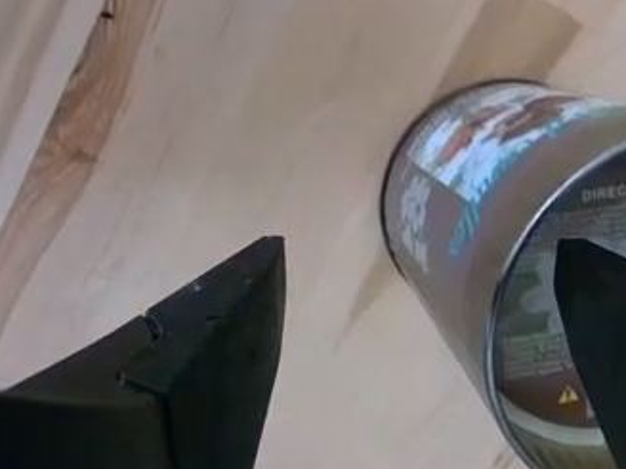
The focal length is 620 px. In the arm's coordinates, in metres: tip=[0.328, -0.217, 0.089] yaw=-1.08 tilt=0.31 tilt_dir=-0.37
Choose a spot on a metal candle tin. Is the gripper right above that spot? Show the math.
Metal candle tin: pixel (531, 164)
Spot straight below the gripper: (334, 187)
Offset right in the image ≈ 0.023 m
Offset up in the image ≈ 0.017 m
Image right, in the arm's axes = (cos(yaw), sin(yaw)) = (cos(-1.08), sin(-1.08)) = (0.471, -0.882)
Image up, in the arm's axes = (-sin(yaw), cos(yaw)) = (0.882, 0.471)
Move = offset right · image right + offset up · image up = 0.023 · (0.471, -0.882) + 0.017 · (0.882, 0.471) = (0.026, -0.012) m
Target = tip + move = (0.328, -0.217) + (0.026, -0.012) = (0.354, -0.229) m
Length of the move = √(0.026² + (-0.012)²) = 0.029 m
Lined up (within 0.02 m)? 0.029 ≥ 0.02, so no
